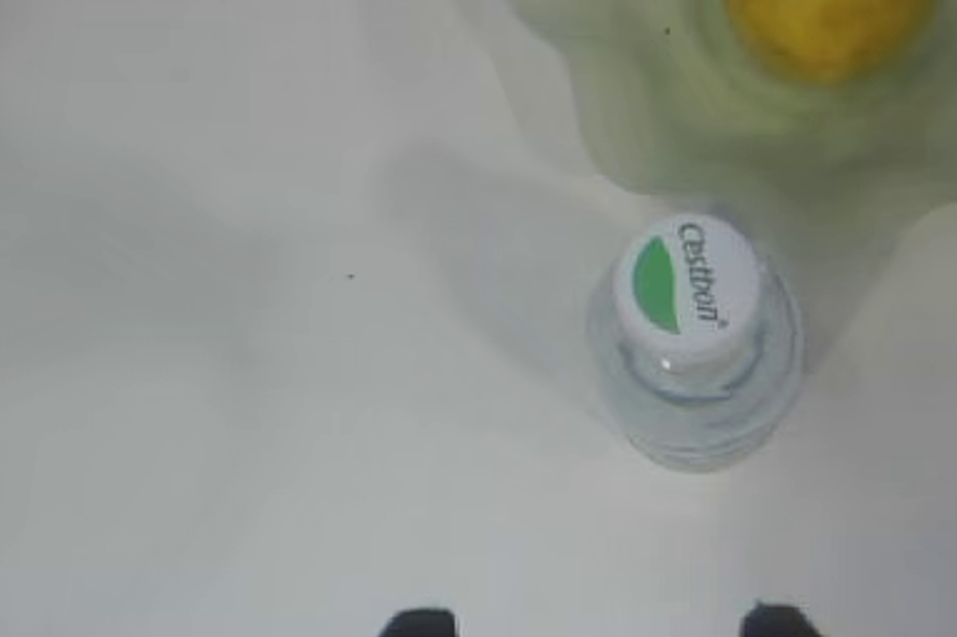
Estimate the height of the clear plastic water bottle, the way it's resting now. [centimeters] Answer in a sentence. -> Its top is 17.6 centimetres up.
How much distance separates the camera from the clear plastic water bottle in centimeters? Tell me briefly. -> About 26.1 centimetres.
